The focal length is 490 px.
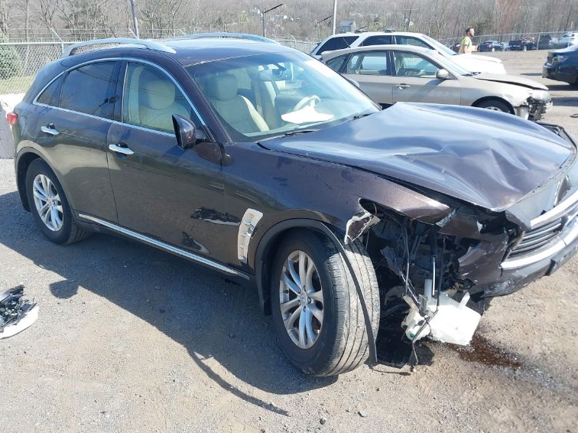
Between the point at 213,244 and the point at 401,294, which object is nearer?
the point at 401,294

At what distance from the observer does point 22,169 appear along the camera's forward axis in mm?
5102

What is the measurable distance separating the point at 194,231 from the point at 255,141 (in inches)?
31.4

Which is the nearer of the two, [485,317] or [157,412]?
[157,412]

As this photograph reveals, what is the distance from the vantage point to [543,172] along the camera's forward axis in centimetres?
289

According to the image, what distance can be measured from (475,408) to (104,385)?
219 cm

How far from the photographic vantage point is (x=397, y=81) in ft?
30.1

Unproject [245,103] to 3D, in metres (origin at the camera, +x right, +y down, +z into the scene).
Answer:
(-0.31, -0.81, 3.50)

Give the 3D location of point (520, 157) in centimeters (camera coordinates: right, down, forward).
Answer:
(140, -36, 300)

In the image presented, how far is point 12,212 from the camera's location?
5979 mm

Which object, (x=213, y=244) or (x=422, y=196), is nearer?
(x=422, y=196)

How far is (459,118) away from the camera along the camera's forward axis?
3751mm

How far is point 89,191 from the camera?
14.0 feet

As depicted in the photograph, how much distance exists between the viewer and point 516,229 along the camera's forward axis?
8.14ft

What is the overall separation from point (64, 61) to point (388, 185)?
366 centimetres

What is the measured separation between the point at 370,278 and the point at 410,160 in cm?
72

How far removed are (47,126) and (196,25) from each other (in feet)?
116

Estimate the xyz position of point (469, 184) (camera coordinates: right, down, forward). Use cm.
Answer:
(95, -17, 261)

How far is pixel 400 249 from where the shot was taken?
2714 millimetres

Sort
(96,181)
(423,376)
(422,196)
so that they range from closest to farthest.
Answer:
(422,196) < (423,376) < (96,181)

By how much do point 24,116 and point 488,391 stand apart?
472cm

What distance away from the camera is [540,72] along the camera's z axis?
2128cm

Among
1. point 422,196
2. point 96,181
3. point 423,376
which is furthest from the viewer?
point 96,181
